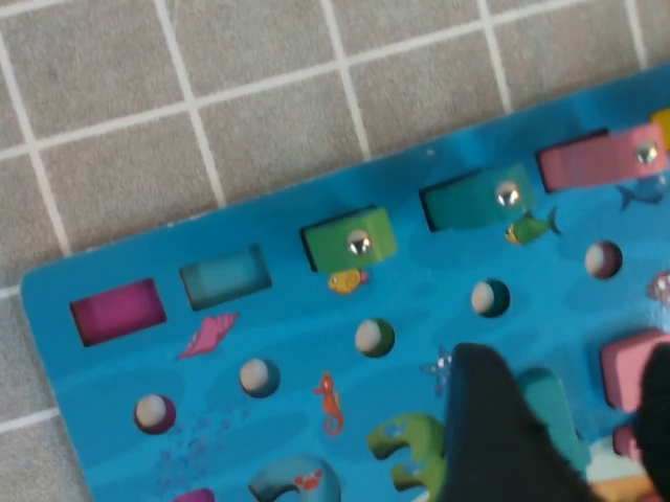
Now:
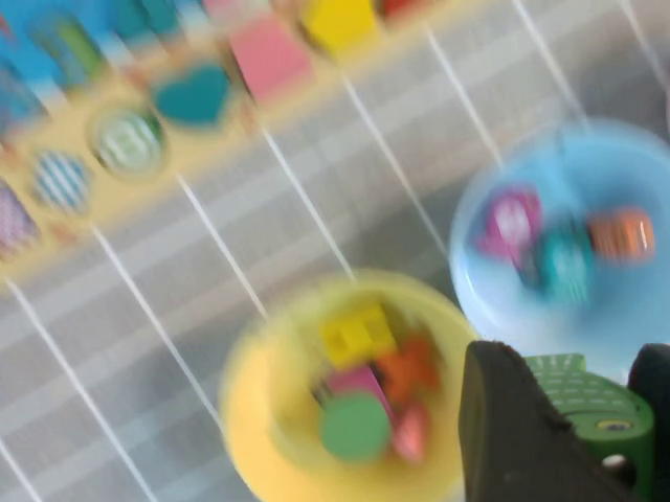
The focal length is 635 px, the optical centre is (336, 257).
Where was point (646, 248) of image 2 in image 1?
out of view
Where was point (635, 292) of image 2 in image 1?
out of view
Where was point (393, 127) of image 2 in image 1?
out of view
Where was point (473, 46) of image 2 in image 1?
out of view
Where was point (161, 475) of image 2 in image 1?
out of view
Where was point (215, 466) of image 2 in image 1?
out of view
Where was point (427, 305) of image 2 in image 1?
out of view
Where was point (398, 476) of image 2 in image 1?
out of view
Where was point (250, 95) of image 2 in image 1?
out of view
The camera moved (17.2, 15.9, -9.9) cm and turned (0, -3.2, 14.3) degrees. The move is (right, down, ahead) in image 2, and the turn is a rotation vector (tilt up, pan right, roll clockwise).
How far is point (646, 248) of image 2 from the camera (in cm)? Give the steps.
In image 1: out of view, so can't triangulate
Depth ≈ 30.2 cm
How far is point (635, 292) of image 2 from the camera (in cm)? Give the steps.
In image 1: out of view, so can't triangulate
Depth ≈ 32.4 cm
